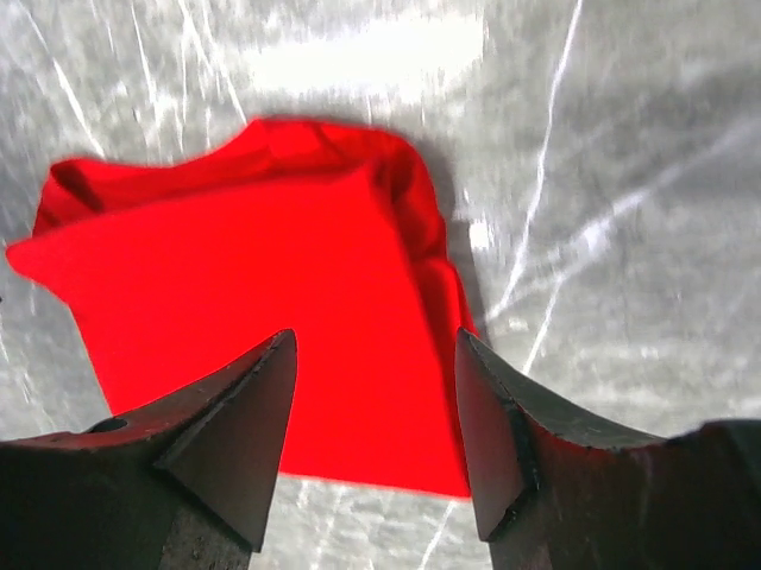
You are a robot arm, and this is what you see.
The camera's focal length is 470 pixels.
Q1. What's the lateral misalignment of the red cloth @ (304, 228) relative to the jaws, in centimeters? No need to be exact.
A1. Maybe 3 centimeters left.

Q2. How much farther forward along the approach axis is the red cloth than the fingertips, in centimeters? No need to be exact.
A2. The red cloth: 6 centimeters.

